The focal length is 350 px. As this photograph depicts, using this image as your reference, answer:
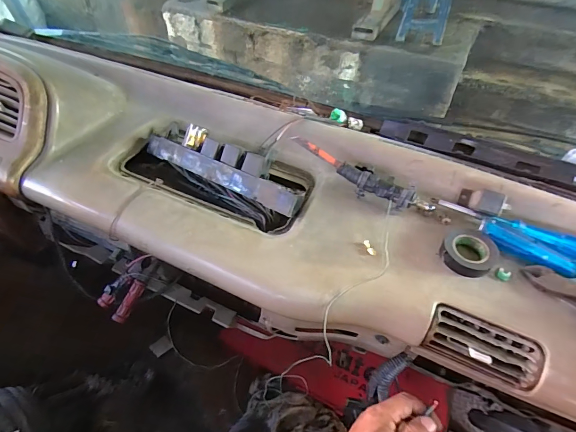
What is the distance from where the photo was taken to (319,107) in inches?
24.49

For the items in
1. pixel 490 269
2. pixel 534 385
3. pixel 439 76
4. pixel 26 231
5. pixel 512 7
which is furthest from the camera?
pixel 512 7

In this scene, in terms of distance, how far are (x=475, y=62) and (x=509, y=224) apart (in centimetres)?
182.8

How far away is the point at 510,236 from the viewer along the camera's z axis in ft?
1.40

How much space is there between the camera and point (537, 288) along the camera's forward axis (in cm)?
40.5

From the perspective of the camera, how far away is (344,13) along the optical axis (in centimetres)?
243.2

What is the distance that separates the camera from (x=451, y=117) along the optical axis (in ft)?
6.41

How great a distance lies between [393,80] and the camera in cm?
179.7

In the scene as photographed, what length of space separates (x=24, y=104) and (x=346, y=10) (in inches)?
95.70

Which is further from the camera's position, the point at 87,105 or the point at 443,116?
the point at 443,116

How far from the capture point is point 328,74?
75.07 inches

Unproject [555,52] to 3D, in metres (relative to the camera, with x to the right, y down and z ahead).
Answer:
(1.223, -0.751, 1.727)

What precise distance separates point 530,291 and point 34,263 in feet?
3.10

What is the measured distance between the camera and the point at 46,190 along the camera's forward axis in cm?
46.8

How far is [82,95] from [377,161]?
1.470 ft

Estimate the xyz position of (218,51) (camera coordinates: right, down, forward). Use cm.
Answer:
(-41.5, -97.2, 205.5)

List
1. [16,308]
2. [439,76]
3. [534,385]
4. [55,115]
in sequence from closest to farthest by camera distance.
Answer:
[534,385], [55,115], [16,308], [439,76]

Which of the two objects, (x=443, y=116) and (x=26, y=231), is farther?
(x=443, y=116)

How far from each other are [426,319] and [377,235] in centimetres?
10.7

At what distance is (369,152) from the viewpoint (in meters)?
0.52

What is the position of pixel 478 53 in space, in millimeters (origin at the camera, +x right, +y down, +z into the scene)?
(968, -833, 1893)

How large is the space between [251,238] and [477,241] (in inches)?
10.28

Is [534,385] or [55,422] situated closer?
[534,385]
